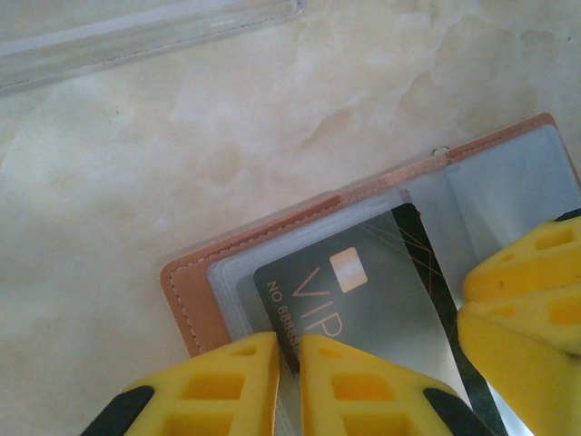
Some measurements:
From where the picture was taken, the surface at (179, 252) is about 9.8 cm away.
From the lens, the grey card @ (381, 304) is about 10.6 cm away.
The surface at (448, 292) and the grey card @ (381, 304) are 2.6 cm apart.
The surface at (412, 110) lies at a distance from the surface at (81, 290) of about 11.7 cm.
The distance between the lens and the surface at (267, 360) is 7.5 cm.
In this photo, of the surface at (484, 140) and the surface at (81, 290), the one closer to the camera is the surface at (81, 290).
The surface at (179, 252) lies at a distance from the surface at (496, 198) of about 11.2 cm.
